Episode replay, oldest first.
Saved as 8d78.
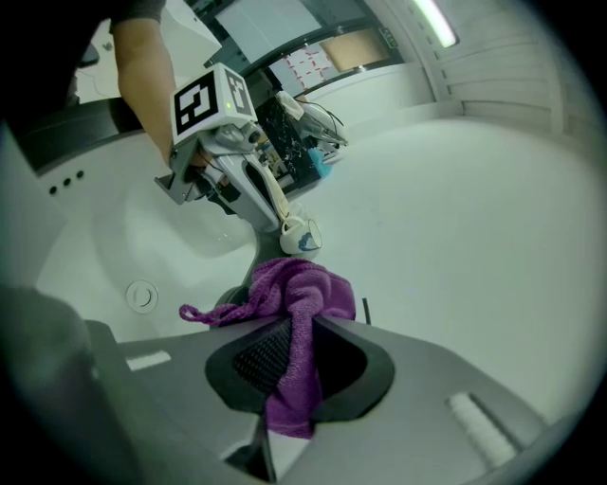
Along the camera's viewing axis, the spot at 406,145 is 26.9 inches out.
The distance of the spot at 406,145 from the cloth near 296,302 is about 42.8 inches.
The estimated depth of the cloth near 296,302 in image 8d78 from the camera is 4.0 inches.
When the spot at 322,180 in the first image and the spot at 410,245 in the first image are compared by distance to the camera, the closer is the spot at 410,245 in the first image.
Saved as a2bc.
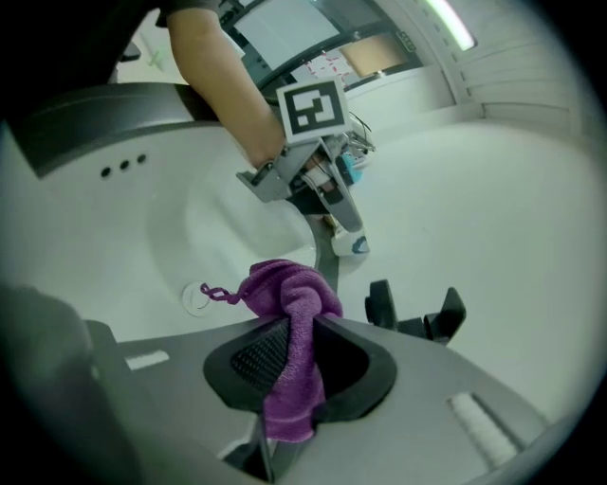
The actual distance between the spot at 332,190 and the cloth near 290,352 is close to 6.4 inches.
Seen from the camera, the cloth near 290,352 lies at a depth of 3.3 inches.
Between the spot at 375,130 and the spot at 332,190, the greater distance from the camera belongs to the spot at 375,130.
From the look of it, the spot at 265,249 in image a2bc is 12.1 inches from the camera.
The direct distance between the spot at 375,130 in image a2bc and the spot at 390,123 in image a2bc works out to 9.0 inches.
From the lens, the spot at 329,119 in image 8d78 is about 32.5 inches away.
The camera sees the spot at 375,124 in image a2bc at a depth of 55.4 inches.
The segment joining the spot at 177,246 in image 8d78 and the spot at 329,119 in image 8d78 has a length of 45.2 inches.
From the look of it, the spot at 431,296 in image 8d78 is 6.3 inches from the camera.
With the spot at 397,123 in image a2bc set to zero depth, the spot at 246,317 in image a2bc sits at -41.5 inches.
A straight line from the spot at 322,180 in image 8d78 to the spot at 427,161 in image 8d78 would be 22.5 inches long.
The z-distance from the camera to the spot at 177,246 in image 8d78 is 9.3 inches.
